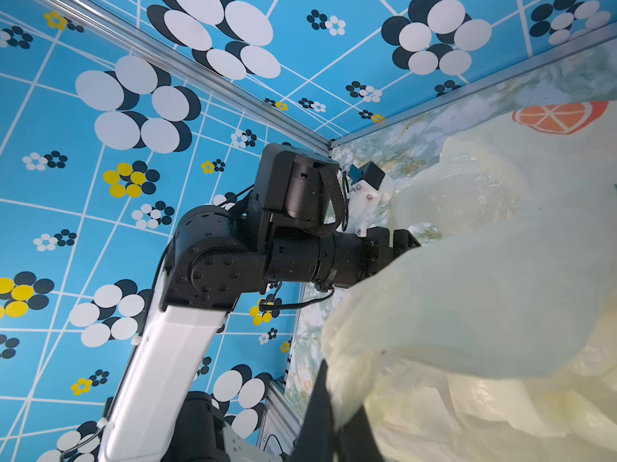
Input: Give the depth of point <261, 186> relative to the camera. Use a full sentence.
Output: From where the picture was taken, point <261, 186> is about 228 mm away.
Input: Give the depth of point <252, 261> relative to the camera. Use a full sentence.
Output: From where the picture was taken, point <252, 261> is about 218 mm away.
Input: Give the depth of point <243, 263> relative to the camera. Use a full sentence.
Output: From where the picture was taken, point <243, 263> is about 215 mm away.
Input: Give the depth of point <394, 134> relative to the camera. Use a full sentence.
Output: From where the picture was taken, point <394, 134> is about 593 mm away.
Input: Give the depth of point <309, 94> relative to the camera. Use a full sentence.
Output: From where the picture was taken, point <309, 94> is about 658 mm away.
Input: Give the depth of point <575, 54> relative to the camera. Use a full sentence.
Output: From where the picture was taken, point <575, 54> is about 336 mm away.
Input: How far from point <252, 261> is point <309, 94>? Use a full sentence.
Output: The vector from point <309, 94> to point <252, 261> has a length of 566 mm.
